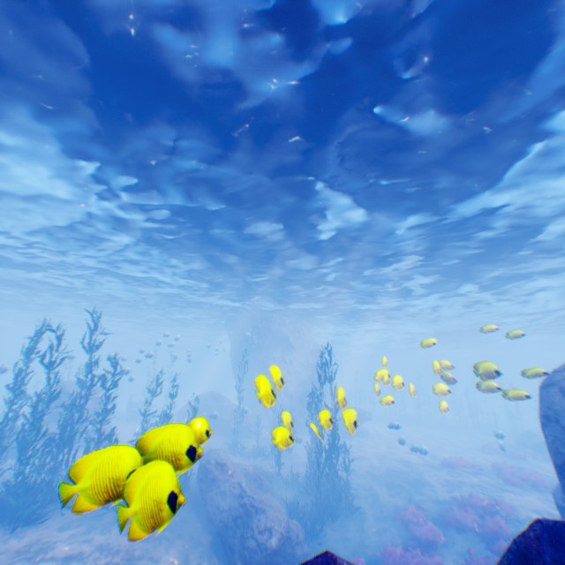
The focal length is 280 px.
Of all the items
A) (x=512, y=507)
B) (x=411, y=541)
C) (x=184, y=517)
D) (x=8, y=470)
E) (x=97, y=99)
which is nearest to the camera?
(x=97, y=99)

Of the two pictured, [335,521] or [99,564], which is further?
[335,521]

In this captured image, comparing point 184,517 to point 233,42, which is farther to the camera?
point 184,517

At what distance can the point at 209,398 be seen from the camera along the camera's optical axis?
97.1 feet

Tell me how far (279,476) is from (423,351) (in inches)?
2243

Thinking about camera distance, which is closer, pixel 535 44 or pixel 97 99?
pixel 535 44

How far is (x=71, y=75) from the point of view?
7391 mm

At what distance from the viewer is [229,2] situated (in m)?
5.79

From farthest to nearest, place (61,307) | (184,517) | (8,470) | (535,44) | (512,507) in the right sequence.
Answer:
1. (61,307)
2. (8,470)
3. (512,507)
4. (184,517)
5. (535,44)

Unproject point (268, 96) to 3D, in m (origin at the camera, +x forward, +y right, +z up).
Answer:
(7.70, -0.37, 5.06)

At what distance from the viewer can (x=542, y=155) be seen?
9195mm

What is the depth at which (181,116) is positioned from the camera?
8.43 metres

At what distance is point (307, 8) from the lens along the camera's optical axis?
583 cm

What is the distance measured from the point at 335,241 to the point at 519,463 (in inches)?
930

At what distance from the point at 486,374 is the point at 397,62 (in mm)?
8880

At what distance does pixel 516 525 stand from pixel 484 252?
12.9 m

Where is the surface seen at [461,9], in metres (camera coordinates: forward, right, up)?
(5.73, 3.62, 5.54)

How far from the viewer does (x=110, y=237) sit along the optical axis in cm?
1623

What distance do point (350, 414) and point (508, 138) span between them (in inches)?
370

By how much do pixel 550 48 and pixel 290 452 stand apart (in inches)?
970

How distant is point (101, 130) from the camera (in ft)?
29.6

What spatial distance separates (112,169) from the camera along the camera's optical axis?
10750 mm

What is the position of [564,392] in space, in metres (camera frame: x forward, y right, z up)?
(8.51, 8.49, -3.31)
